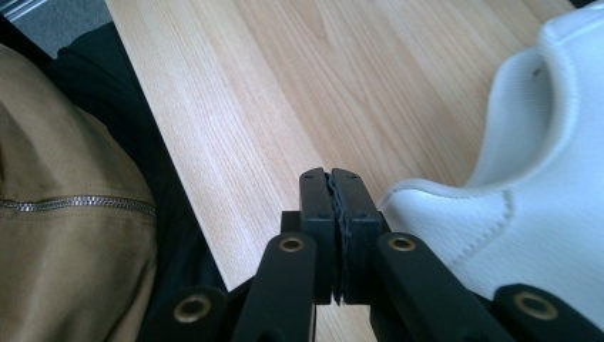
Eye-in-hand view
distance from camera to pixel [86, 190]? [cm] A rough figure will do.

22

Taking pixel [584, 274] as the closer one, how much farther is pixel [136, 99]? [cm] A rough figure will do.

22

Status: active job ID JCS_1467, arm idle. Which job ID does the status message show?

The active job ID is JCS_1467.

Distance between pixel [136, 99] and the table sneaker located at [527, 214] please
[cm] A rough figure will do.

32

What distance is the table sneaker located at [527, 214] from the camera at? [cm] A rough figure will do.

9

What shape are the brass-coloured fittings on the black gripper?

Round, like rings

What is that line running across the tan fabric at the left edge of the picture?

A metal zipper

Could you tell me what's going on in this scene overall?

A black gripper with its jaws close together reaches over a light wood-grain surface. On the right is a smooth white item with a curved opening, possibly a shoe, and on the left are tan fabric with a zipper and some dark cloth. A bit of grey floor shows in the top left corner.

